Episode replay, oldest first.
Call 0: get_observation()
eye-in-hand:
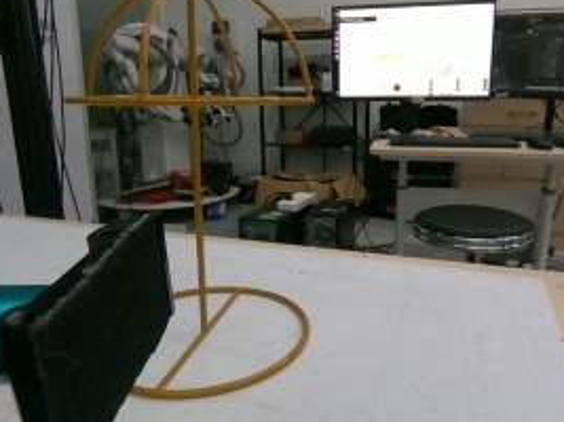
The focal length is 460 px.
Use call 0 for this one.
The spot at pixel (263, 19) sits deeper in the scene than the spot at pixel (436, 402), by three hundred sixteen centimetres.
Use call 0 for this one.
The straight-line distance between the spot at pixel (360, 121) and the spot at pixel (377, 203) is sixty-eight centimetres.
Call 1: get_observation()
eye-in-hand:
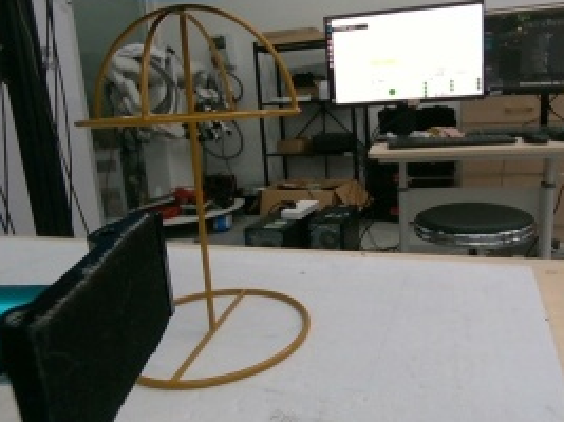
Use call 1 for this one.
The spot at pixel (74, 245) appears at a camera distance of sixty-nine centimetres.
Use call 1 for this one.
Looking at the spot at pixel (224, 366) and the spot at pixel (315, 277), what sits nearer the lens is the spot at pixel (224, 366).
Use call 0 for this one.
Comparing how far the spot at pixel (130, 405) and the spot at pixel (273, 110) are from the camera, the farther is the spot at pixel (273, 110).
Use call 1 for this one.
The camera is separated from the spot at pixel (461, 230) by one hundred twelve centimetres.
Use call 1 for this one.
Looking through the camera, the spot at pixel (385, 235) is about two hundred seventy-one centimetres away.
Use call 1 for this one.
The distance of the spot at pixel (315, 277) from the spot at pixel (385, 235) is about two hundred thirty centimetres.
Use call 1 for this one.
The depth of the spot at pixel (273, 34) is three hundred sixteen centimetres.
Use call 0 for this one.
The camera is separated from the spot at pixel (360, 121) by three hundred twenty-eight centimetres.
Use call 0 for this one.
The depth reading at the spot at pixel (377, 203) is two hundred ninety-eight centimetres.
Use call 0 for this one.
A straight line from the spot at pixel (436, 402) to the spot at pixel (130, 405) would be eighteen centimetres long.
